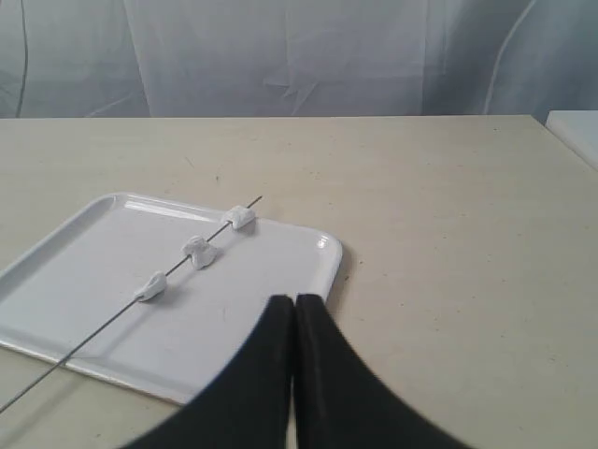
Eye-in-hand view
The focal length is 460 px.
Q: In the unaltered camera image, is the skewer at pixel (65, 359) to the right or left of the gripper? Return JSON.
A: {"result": "left"}
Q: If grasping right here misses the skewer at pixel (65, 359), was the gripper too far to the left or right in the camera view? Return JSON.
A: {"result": "right"}
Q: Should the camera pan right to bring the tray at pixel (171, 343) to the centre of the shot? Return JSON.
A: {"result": "no"}
